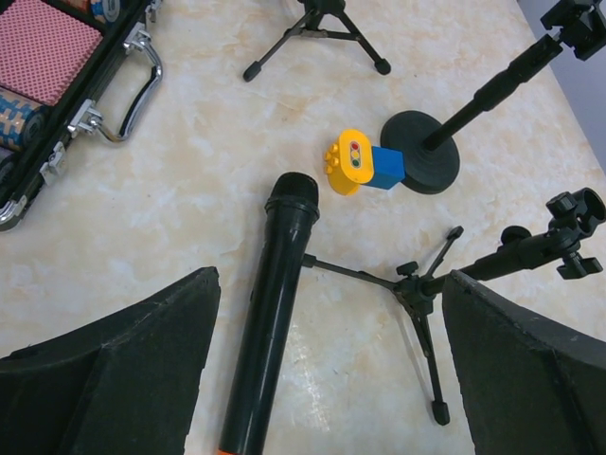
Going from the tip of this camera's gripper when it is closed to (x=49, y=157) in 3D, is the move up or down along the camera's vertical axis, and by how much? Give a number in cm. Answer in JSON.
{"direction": "up", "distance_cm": 7.0}

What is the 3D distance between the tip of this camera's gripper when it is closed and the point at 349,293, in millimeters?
258

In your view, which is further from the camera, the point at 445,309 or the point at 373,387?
the point at 373,387

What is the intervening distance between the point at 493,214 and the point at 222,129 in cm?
35.2

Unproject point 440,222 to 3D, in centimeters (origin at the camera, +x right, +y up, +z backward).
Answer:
(16.4, 0.6, -47.6)

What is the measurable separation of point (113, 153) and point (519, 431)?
1.193ft

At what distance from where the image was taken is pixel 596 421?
60 mm

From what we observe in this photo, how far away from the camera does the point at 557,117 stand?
655 millimetres

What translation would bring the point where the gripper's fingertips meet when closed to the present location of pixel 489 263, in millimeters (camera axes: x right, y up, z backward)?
(133, -8, -154)

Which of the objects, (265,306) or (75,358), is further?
(265,306)

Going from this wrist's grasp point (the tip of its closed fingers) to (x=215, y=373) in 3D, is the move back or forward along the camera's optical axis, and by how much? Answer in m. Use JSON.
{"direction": "forward", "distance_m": 0.182}

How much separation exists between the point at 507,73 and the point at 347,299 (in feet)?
0.85

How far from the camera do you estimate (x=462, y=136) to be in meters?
0.55

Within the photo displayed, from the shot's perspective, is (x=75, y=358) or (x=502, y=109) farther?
(x=502, y=109)

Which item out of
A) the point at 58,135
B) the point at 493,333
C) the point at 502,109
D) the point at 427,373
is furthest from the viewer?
the point at 502,109

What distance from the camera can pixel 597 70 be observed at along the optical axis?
27.59 inches

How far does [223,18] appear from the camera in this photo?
45.8 cm

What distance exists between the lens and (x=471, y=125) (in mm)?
560

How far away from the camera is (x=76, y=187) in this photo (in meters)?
0.34

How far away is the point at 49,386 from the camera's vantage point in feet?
0.21

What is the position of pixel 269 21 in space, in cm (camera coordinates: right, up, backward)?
(-3.9, 24.3, -48.3)

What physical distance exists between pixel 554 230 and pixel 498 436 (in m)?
0.21

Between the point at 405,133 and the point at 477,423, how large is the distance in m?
0.41

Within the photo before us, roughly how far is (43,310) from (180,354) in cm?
24.4

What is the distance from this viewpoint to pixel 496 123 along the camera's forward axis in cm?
58.3

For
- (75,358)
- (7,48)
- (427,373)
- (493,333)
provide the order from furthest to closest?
(427,373), (7,48), (493,333), (75,358)

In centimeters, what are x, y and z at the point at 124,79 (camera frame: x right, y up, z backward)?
(-16.5, 13.7, -38.7)
